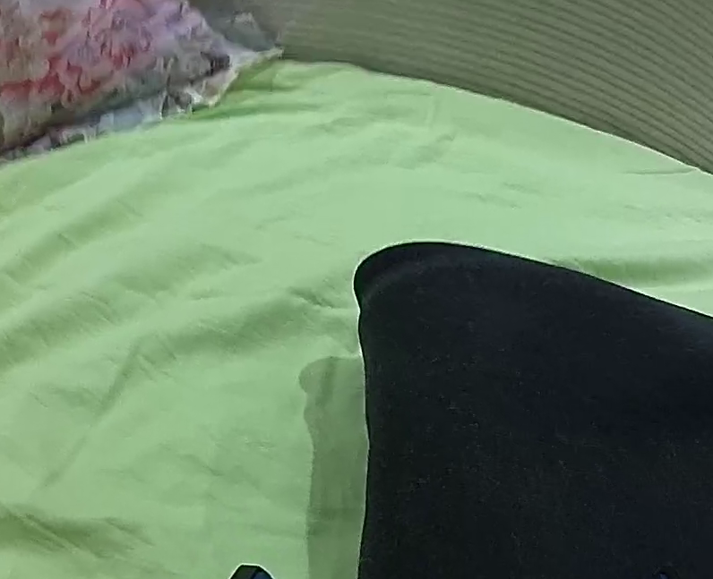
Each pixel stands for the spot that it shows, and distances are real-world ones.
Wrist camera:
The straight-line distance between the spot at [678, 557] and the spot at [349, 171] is 0.326 metres.
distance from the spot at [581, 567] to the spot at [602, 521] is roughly 0.016 metres
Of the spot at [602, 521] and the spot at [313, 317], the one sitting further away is the spot at [313, 317].
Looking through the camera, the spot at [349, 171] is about 0.391 metres away.
